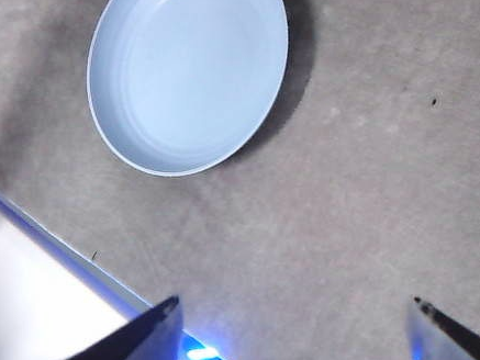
So if I just push forward from here, do I pass within 0.046 m of the blue plate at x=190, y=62?
=> No.
How far is the blue plate from me, looking through this camera? Round it. Tell me briefly.
=> I'd estimate 0.44 m.
